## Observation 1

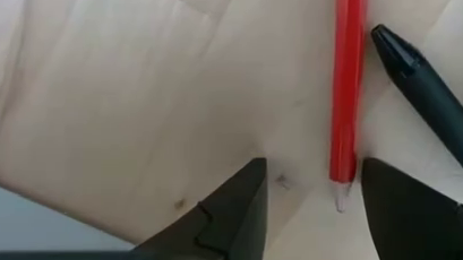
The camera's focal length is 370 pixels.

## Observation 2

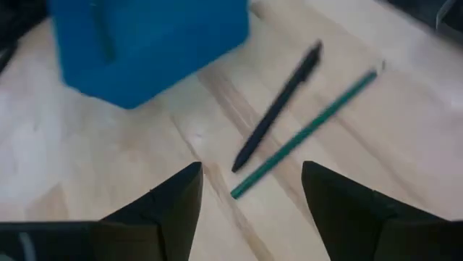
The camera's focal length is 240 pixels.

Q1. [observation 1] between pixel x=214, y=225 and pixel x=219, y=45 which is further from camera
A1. Probably pixel x=219, y=45.

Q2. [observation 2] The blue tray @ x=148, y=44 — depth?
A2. It's about 7.5 inches away.

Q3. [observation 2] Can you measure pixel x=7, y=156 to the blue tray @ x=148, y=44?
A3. roughly 9.5 inches

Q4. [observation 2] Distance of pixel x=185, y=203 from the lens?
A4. It's roughly 3.1 inches from the lens.

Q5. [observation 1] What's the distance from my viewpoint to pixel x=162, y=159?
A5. The depth is 4.2 inches.

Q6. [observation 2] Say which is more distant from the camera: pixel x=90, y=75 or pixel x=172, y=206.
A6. Pixel x=90, y=75 lies farther out.

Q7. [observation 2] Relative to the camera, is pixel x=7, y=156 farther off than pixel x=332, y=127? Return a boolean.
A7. true

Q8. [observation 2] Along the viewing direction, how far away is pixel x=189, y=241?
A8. Approximately 3.4 inches.

